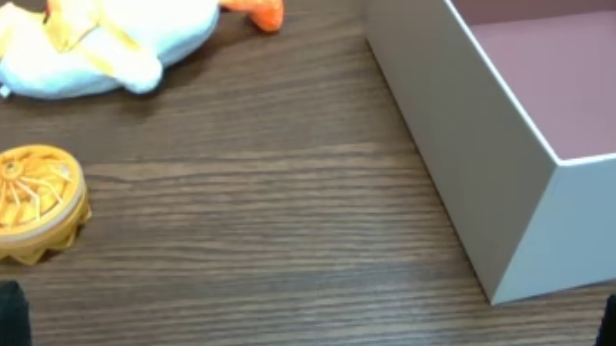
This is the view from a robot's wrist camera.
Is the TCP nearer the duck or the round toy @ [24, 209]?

The round toy.

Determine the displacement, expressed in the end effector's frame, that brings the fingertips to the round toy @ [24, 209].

Left: 12.3 cm, down: 7.5 cm and forward: 12.9 cm.

